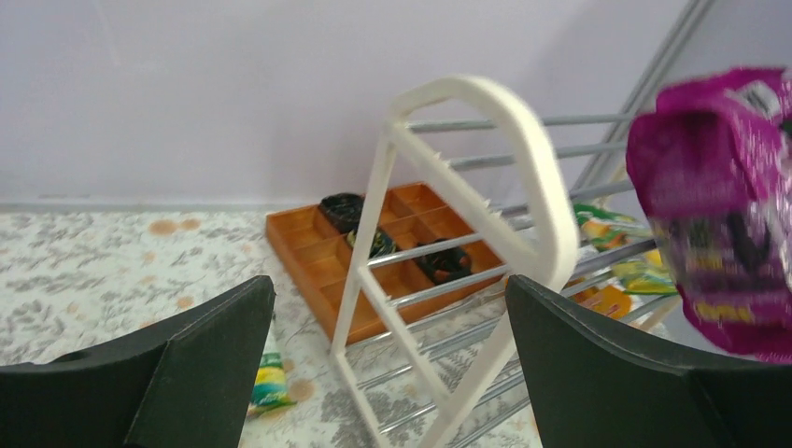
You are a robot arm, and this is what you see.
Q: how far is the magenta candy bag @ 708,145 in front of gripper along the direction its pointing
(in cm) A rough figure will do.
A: 9 cm
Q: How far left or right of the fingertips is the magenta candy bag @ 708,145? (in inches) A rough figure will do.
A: Right: 7 in
